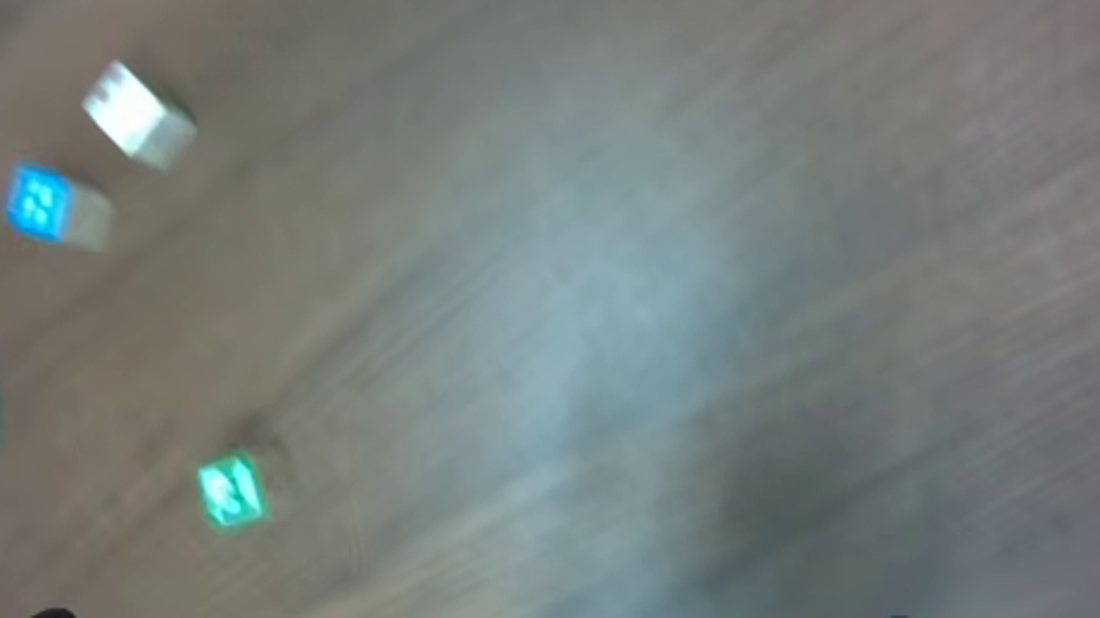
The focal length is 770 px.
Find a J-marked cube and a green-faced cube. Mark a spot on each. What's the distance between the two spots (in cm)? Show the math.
J-marked cube: pixel (138, 122), depth ≈ 37.4 cm
Green-faced cube: pixel (234, 502), depth ≈ 36.2 cm
Difference in the image plane ≈ 19.0 cm
Depth difference = 37.4 - 36.2 = 1.2 cm
Total distance = sqrt(difference in the image plane^2 + depth difference^2) = sqrt(19.0^2 + 1.2^2) = 19.0 cm
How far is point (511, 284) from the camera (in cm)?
36.3
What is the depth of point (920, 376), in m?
0.322
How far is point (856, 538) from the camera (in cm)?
32.7
